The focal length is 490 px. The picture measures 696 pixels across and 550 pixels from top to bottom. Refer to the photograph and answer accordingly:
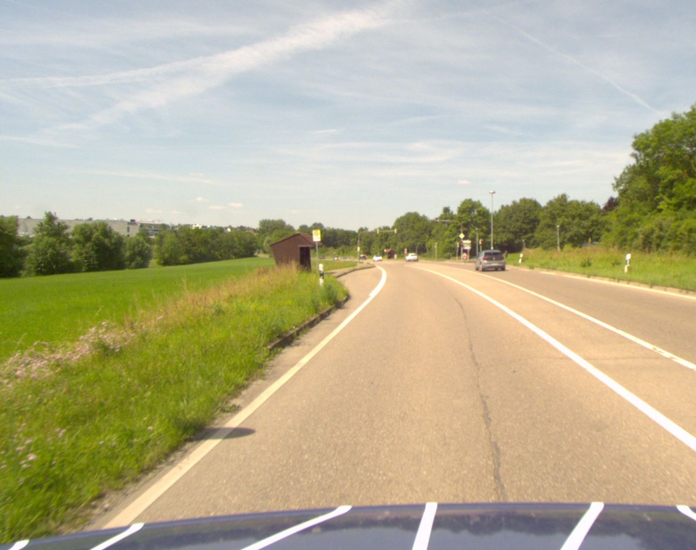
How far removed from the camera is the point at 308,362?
796cm

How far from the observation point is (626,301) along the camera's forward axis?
41.6 ft

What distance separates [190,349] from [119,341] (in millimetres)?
1562

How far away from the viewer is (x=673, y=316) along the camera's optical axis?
983 centimetres

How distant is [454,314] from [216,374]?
717cm

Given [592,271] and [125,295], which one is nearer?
[592,271]

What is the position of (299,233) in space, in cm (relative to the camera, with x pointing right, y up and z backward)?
(-299, 293, -3518)

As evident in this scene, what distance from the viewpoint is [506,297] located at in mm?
15707

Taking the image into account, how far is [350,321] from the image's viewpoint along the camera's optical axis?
1212 cm

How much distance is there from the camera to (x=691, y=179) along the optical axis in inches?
1279

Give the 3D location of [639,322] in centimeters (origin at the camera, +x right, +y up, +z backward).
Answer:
(608, -100, -930)

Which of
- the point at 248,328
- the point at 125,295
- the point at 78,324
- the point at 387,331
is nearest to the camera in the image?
the point at 248,328

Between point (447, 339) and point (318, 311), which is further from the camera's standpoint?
point (318, 311)

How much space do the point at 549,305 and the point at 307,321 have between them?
680 cm

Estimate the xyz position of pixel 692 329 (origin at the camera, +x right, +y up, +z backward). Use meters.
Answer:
(6.43, -1.04, -8.17)

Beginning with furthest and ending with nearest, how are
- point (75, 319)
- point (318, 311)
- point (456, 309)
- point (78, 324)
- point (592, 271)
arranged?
point (592, 271) → point (75, 319) → point (78, 324) → point (456, 309) → point (318, 311)

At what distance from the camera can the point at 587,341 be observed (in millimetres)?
7863

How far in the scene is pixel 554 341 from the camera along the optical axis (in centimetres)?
807

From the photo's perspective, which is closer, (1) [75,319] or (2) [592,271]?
(1) [75,319]

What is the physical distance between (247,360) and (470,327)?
500cm

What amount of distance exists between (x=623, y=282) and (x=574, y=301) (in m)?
5.89

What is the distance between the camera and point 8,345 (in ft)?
48.4

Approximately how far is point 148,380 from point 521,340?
18.8 feet
